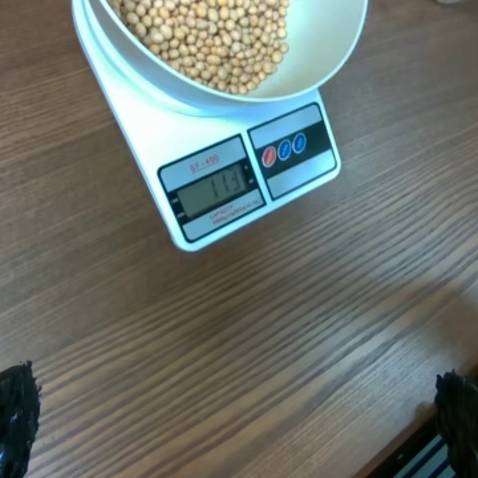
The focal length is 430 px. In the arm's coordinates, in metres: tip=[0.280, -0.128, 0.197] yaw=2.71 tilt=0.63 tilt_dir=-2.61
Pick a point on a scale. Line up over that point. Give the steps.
Scale: pixel (230, 159)
Where the gripper would land: (125, 302)
Error right in the picture ≈ 0.067 m
Error up in the picture ≈ 0.099 m
Picture right, in the arm's axes = (cos(yaw), sin(yaw)) = (cos(2.71), sin(2.71)) = (-0.908, 0.418)
Picture up, in the arm's axes = (-sin(yaw), cos(yaw)) = (-0.418, -0.908)
Move = error right × picture right + error up × picture up = 0.067 × (-0.908, 0.418) + 0.099 × (-0.418, -0.908) = (-0.102, -0.062) m
Target = tip + move = (0.280, -0.128) + (-0.102, -0.062) = (0.178, -0.190) m
Length of the move = √((-0.102)² + (-0.062)²) = 0.119 m
Lined up before the move (within 0.02 m)? 0.119 ≥ 0.02, so no
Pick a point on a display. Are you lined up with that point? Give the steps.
Display: pixel (222, 186)
Where the gripper would land: (125, 302)
Error right in the picture ≈ 0.062 m
Error up in the picture ≈ 0.081 m
Picture right, in the arm's axes = (cos(yaw), sin(yaw)) = (cos(2.71), sin(2.71)) = (-0.908, 0.418)
Picture up, in the arm's axes = (-sin(yaw), cos(yaw)) = (-0.418, -0.908)
Move = error right × picture right + error up × picture up = 0.062 × (-0.908, 0.418) + 0.081 × (-0.418, -0.908) = (-0.090, -0.048) m
Target = tip + move = (0.280, -0.128) + (-0.090, -0.048) = (0.190, -0.176) m
Length of the move = √((-0.090)² + (-0.048)²) = 0.102 m
Lined up (within 0.02 m)? 0.102 ≥ 0.02, so no
